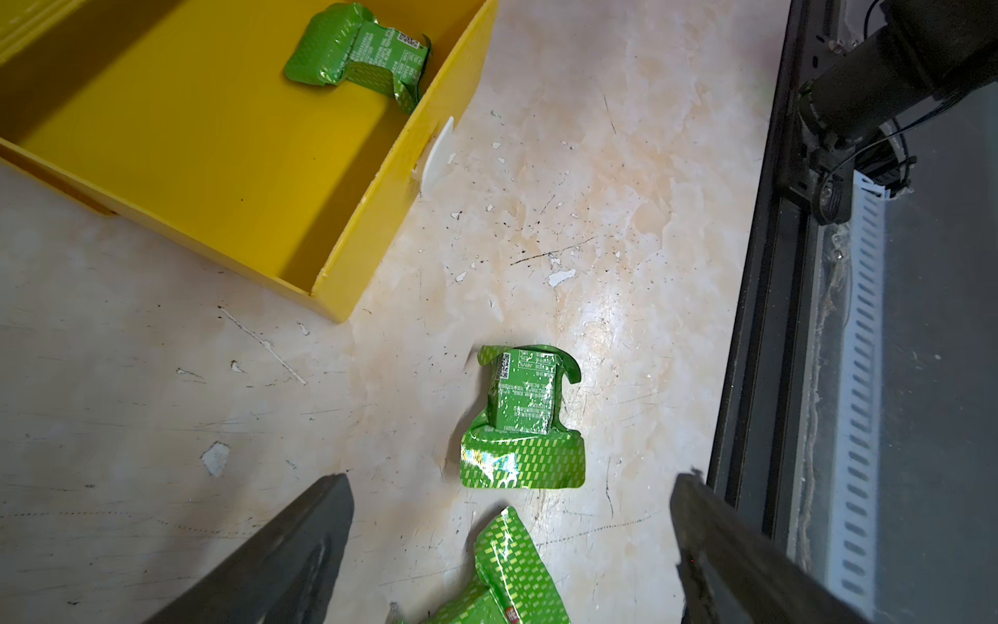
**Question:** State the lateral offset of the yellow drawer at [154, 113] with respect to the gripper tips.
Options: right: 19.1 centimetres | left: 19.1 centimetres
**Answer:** left: 19.1 centimetres

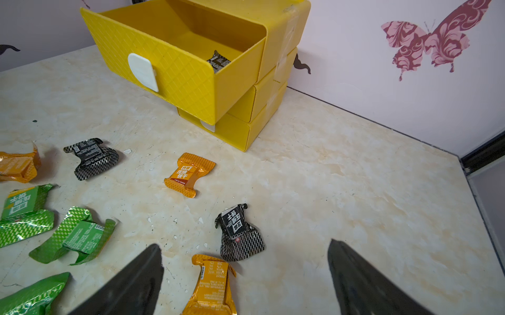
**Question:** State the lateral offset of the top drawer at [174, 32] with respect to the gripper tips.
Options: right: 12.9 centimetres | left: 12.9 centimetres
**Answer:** left: 12.9 centimetres

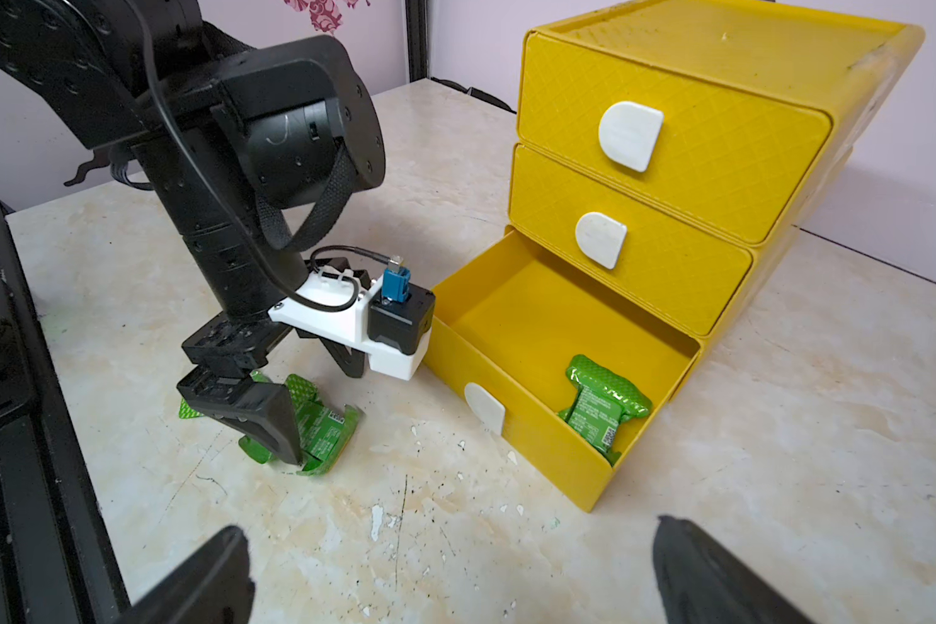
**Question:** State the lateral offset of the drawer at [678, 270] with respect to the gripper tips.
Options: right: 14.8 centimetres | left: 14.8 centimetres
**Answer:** right: 14.8 centimetres

